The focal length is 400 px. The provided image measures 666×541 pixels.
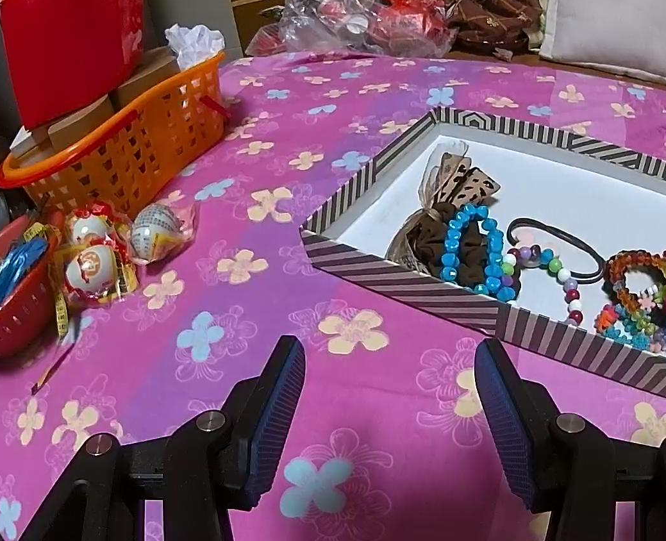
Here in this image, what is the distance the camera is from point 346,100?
53.9 cm

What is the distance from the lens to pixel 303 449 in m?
0.202

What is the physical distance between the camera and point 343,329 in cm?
25.6

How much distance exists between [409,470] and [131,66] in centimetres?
49.9

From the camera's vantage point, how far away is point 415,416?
20.2 centimetres

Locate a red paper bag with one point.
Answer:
[73,27]

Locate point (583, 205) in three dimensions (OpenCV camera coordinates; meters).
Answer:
(0.214, -0.055, 0.288)

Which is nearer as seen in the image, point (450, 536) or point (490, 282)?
point (450, 536)

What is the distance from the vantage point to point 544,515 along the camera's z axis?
145 mm

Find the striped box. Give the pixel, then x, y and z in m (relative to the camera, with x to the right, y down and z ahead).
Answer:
(393, 277), at (0.038, 0.004, 0.243)

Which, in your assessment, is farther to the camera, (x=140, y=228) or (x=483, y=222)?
(x=140, y=228)

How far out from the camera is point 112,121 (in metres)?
0.328

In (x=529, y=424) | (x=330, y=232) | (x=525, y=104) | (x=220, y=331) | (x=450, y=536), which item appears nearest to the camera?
(x=529, y=424)

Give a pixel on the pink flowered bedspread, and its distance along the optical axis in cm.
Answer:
(278,322), 27.1 cm

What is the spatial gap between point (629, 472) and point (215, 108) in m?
0.535

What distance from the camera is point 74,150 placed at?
300mm

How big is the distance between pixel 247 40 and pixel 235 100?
2.903 ft

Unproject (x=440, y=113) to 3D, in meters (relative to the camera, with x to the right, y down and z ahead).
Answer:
(0.112, -0.168, 0.387)

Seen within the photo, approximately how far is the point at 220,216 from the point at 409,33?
0.642 metres

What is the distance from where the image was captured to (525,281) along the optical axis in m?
0.247
